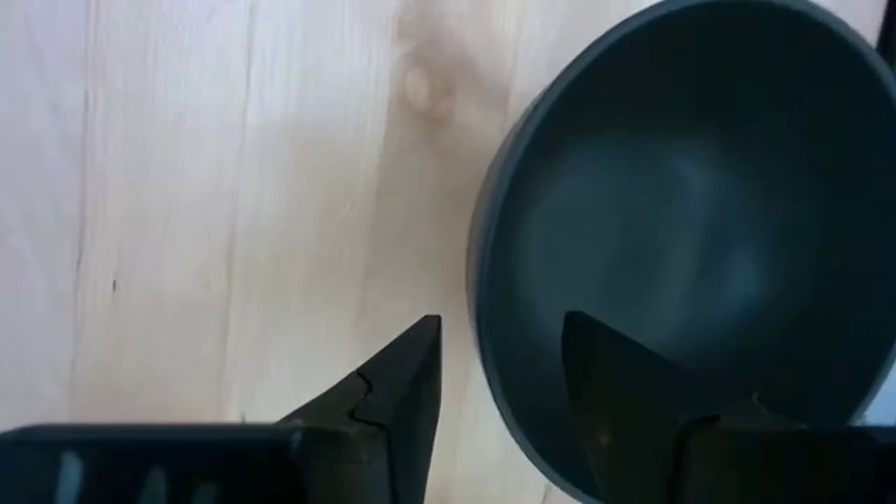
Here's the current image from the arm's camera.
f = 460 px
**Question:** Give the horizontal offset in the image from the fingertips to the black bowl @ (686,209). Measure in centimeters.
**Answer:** right 8.7

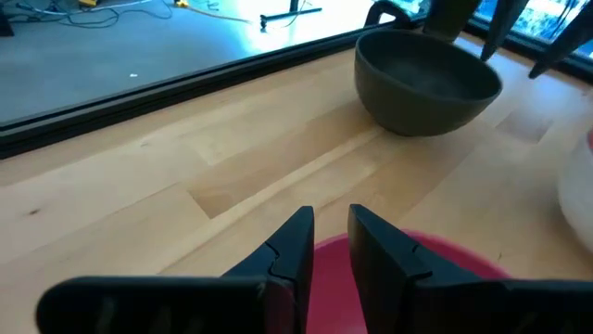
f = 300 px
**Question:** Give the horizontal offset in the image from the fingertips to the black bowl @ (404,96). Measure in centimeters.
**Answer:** right 8.5

